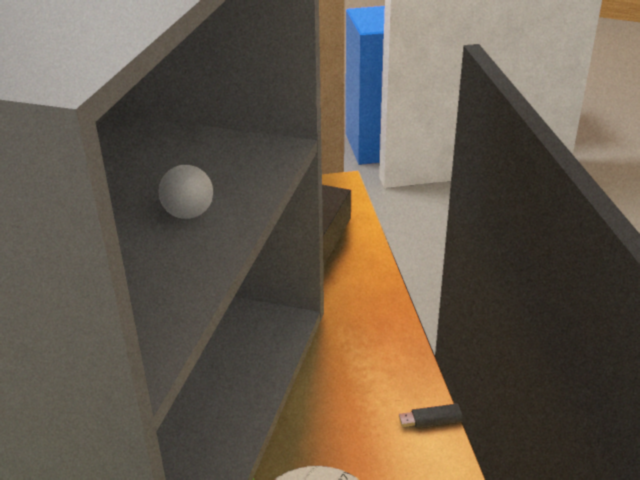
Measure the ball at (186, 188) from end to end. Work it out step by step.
True size ≈ 3.8 cm
Edges: (186, 165), (186, 218)
Apparent size = 218 - 165 = 53 px
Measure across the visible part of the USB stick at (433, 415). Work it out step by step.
True size ≈ 5.3 cm
Edges: (400, 420), (460, 412)
Apparent size = sqrt((460 - 400)^2 + (420 - 412)^2) = 61 px
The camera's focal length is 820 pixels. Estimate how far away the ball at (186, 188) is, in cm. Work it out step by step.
Distance from the camera = focal length * true size / apparent size = 820 * 3.8 / 53 = 58.8 cm
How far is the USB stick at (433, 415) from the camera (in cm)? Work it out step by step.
Distance from the camera = focal length * true size / apparent size = 820 * 5.3 / 61 = 71.2 cm
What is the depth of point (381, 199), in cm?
211.2
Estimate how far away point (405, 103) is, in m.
2.02
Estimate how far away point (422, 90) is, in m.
2.00
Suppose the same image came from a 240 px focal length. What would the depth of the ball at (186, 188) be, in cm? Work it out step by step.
Distance from the camera = focal length * true size / apparent size = 240 * 3.8 / 53 = 17.2 cm
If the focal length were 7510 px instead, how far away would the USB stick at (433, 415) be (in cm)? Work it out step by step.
Distance from the camera = focal length * true size / apparent size = 7510 * 5.3 / 61 = 652.5 cm
